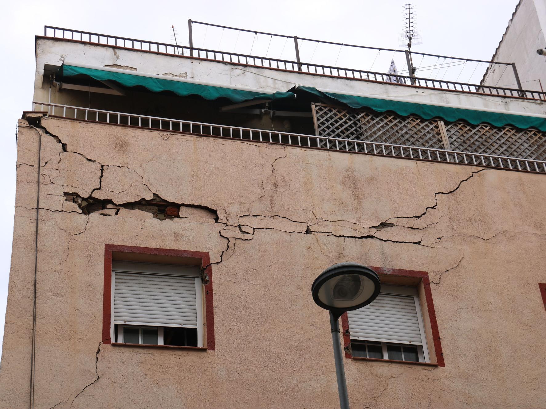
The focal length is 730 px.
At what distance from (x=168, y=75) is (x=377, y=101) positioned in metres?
3.39

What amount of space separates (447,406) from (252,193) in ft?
11.7

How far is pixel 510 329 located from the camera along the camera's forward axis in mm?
9206

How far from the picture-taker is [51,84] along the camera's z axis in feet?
36.8

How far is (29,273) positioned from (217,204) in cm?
248

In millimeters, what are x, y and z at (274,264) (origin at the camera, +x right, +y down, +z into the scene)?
(23, 733, 9031)

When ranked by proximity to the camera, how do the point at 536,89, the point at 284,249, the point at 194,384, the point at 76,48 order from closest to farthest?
1. the point at 194,384
2. the point at 284,249
3. the point at 76,48
4. the point at 536,89

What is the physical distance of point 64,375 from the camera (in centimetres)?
747

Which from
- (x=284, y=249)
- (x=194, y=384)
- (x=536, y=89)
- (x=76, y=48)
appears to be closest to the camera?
(x=194, y=384)

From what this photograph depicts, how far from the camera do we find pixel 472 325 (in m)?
9.14

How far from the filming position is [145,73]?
11.6m

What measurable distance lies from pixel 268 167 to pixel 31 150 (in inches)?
120

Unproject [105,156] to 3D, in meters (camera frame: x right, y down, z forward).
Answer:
(-2.12, -0.61, 9.34)

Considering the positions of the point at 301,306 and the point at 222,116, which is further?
the point at 222,116

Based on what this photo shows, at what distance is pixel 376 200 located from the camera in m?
10.1

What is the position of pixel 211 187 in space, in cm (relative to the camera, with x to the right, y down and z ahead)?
(-80, -23, 952)

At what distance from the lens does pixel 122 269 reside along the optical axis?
340 inches

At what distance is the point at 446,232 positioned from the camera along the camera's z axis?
9.98 meters

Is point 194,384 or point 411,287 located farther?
point 411,287

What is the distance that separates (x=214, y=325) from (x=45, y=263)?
78.8 inches

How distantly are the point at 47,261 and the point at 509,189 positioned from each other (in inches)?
258

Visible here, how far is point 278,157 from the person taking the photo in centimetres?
1012

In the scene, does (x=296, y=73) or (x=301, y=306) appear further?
(x=296, y=73)
